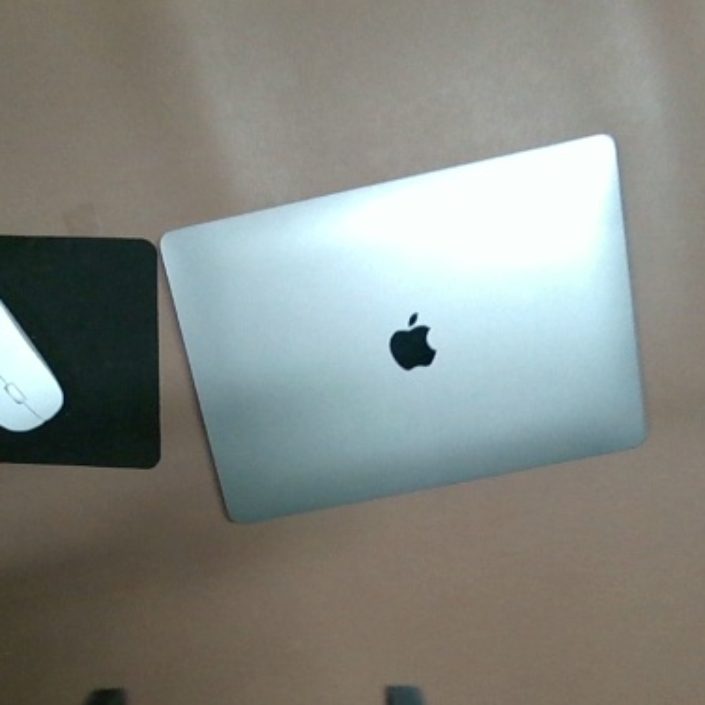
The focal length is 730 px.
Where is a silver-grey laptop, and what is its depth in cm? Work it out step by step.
Location: (423, 330)
Opposite edges: (195, 384), (629, 288)
Size in the image = sqrt((629 - 195)^2 + (384 - 288)^2) = 444 px
Actual size ≈ 30.3 cm
Distance = focal length * actual size / size in the image = 730 * 30.3 / 444 = 49.8 cm
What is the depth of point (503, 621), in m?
0.552
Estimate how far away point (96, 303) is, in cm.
50.0
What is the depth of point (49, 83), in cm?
46.7
